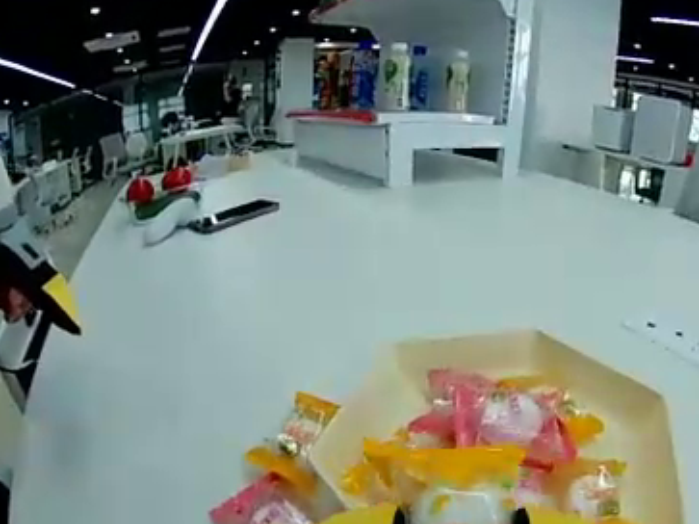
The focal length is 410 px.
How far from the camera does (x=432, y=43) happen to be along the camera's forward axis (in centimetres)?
110.2

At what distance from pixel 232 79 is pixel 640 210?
681.4 centimetres

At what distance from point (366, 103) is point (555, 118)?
1.972 m

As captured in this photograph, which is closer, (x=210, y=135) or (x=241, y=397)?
(x=241, y=397)

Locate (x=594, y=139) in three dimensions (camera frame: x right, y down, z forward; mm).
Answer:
(1499, -843, 2178)

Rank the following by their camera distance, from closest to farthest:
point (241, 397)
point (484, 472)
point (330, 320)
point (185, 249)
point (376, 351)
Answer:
1. point (484, 472)
2. point (241, 397)
3. point (376, 351)
4. point (330, 320)
5. point (185, 249)

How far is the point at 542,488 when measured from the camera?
159 millimetres

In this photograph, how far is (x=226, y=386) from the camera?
30.3 centimetres

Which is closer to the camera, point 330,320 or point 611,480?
point 611,480

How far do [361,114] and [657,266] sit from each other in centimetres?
67.4

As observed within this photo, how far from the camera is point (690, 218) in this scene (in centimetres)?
95.3

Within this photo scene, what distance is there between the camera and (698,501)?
13.9 centimetres

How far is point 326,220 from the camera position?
0.690 meters

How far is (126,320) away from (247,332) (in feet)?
0.561

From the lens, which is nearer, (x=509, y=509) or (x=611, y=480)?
(x=509, y=509)

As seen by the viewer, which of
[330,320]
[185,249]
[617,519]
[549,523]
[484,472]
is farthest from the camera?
[185,249]

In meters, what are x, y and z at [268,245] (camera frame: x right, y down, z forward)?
(-0.121, -0.026, 0.595)

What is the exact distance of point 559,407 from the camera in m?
0.202

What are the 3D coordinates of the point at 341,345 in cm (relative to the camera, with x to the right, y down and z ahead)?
(-0.8, 7.1, 34.3)

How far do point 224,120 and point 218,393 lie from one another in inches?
258.71

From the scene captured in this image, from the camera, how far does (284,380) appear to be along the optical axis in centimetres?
30.4

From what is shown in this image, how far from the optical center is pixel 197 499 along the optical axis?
0.664 feet

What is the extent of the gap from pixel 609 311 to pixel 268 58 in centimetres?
743.5
